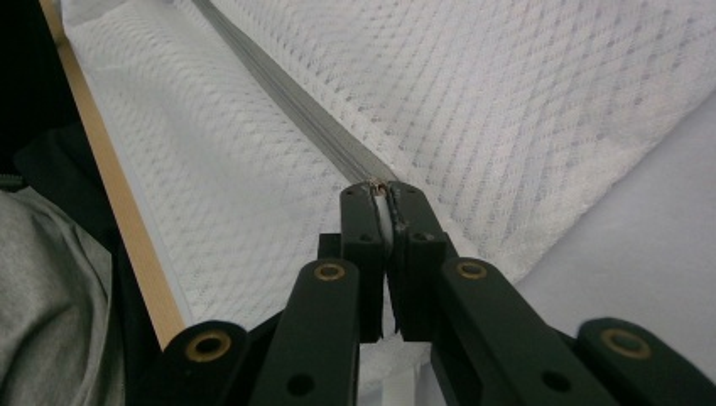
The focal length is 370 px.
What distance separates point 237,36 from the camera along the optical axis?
0.706 ft

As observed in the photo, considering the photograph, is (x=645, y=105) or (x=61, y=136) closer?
(x=645, y=105)

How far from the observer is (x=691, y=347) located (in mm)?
89

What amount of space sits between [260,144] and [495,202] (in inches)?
4.26

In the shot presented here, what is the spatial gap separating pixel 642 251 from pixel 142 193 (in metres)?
0.221

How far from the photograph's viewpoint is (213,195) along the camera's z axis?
0.178 m

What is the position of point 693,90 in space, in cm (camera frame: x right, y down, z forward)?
(9.9, -3.3, 10.8)

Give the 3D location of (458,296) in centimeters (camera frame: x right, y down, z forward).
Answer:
(1.8, 1.7, 6.5)

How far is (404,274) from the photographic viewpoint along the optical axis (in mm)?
77

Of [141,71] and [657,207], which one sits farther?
[141,71]

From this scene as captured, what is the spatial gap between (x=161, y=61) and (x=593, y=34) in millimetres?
230

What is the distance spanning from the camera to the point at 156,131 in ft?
0.699

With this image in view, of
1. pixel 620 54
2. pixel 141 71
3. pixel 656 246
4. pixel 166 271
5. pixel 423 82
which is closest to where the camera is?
pixel 656 246

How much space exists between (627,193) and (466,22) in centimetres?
9.0

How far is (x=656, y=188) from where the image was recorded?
10.3 cm

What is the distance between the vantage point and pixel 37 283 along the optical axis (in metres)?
0.238

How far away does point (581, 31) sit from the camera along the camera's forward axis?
12.8 cm

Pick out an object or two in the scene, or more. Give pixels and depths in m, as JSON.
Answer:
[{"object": "zipper", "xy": [287, 102], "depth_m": 0.179}]
